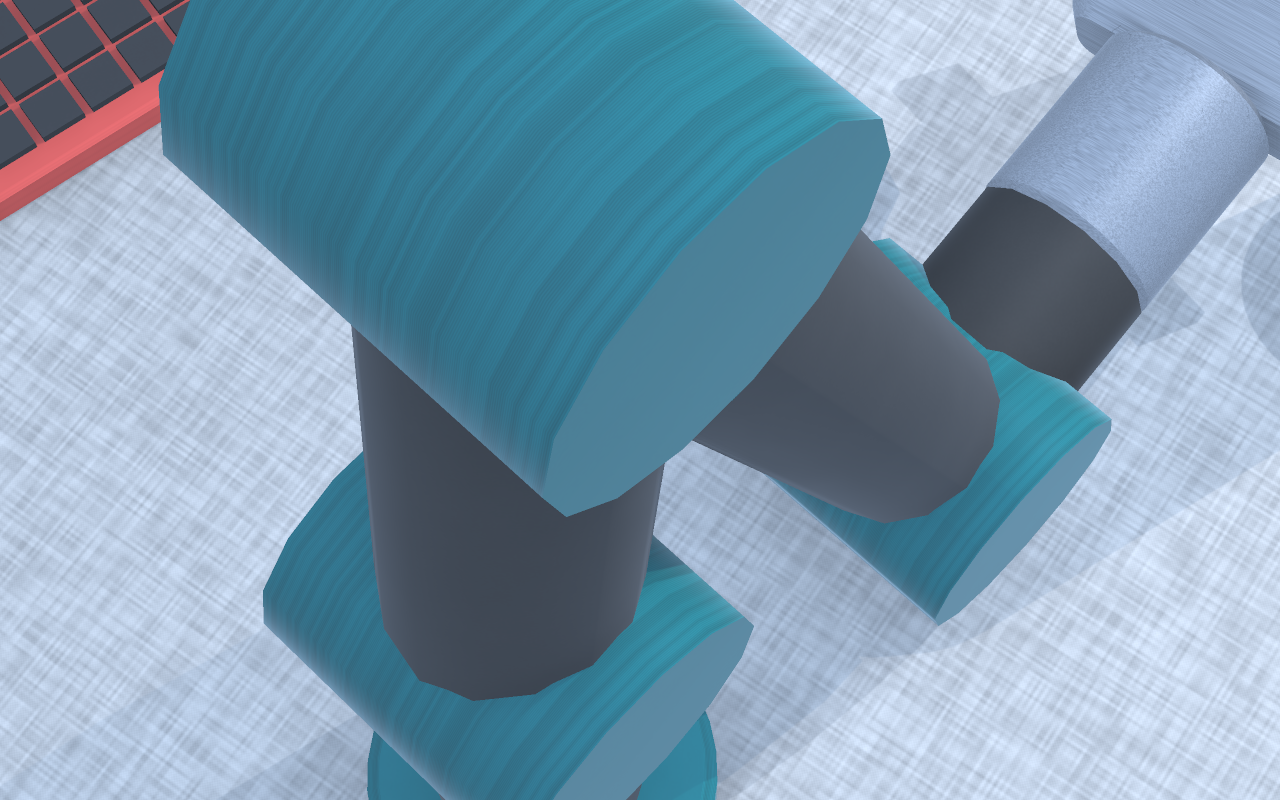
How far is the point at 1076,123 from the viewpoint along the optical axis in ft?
2.254

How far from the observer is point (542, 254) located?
1.077ft

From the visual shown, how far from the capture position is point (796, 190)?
13.54 inches

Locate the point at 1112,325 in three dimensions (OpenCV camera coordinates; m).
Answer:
(0.137, -0.022, 0.681)

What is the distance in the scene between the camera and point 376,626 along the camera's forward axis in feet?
1.704

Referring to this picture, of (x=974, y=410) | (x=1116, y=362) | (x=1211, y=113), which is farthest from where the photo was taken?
(x=1116, y=362)

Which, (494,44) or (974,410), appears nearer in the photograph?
(494,44)

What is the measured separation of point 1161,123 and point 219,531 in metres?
0.318

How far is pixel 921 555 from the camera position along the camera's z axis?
0.656m

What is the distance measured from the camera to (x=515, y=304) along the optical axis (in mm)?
331

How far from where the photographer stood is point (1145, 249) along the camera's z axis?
0.679 meters

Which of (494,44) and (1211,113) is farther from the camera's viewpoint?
(1211,113)

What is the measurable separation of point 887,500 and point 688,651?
0.116m

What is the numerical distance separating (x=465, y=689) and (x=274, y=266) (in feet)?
1.012

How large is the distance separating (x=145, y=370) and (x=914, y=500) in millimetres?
280

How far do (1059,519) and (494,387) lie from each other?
437mm

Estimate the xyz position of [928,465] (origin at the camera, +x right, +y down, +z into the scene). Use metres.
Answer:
(0.073, 0.017, 0.593)

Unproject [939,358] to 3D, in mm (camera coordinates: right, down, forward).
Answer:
(72, -10, 561)

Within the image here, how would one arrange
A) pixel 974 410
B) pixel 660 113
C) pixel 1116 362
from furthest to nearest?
pixel 1116 362
pixel 974 410
pixel 660 113

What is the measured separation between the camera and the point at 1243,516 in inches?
29.32

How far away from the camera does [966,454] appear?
2.044ft

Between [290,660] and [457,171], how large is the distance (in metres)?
0.423

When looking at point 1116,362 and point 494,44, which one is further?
point 1116,362
